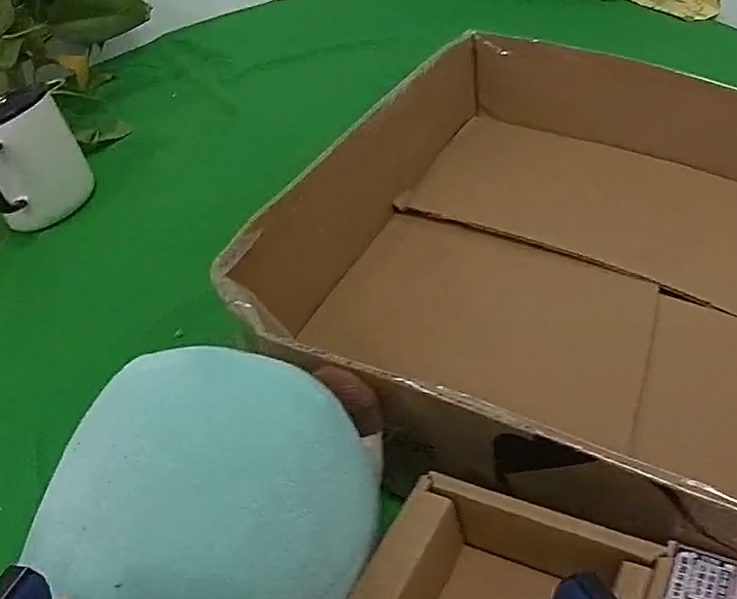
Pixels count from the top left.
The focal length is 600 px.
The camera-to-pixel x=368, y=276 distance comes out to 32 cm.
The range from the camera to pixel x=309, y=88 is 60 cm.
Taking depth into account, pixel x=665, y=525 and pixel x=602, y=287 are 17 cm apart.
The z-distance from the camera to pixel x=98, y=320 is 35 cm.
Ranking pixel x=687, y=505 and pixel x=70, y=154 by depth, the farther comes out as pixel x=70, y=154.
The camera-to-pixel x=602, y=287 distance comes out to 31 cm.
